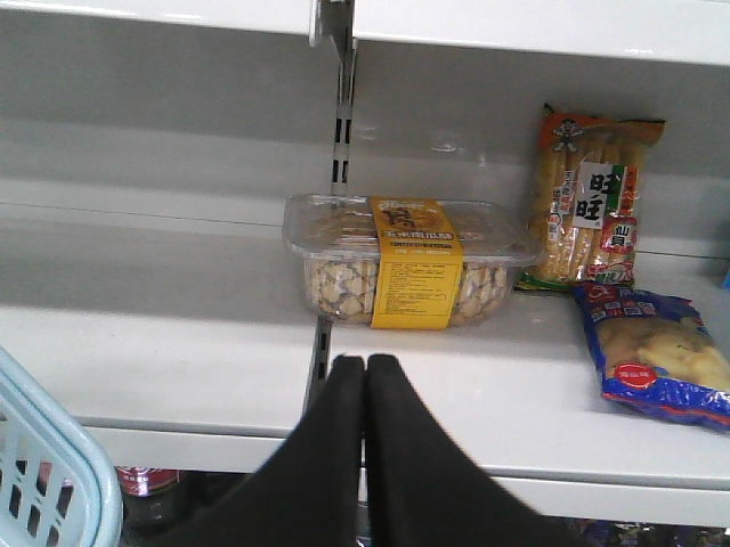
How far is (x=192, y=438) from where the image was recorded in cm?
40.0

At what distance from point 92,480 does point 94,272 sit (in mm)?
388

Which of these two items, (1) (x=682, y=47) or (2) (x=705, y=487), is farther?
(2) (x=705, y=487)

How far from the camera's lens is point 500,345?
1.725 feet

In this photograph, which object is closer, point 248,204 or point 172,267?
point 172,267

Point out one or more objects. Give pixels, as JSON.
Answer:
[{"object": "clear biscuit box", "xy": [405, 262]}]

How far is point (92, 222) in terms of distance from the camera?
0.708m

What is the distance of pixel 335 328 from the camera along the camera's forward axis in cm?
52.8

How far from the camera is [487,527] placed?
0.061 meters

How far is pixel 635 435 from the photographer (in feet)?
1.407

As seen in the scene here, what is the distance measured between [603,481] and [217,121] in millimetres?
536

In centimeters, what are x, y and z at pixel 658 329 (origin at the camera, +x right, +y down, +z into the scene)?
(26.1, 6.8, 50.7)

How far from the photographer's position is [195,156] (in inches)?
26.73

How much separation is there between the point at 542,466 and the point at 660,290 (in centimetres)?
37.4

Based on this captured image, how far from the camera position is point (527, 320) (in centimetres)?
57.4

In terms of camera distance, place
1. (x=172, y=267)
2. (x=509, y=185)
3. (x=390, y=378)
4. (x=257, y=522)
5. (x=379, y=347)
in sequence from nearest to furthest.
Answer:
(x=257, y=522) → (x=390, y=378) → (x=379, y=347) → (x=172, y=267) → (x=509, y=185)

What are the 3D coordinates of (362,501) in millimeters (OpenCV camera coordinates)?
(-2, 80, 181)
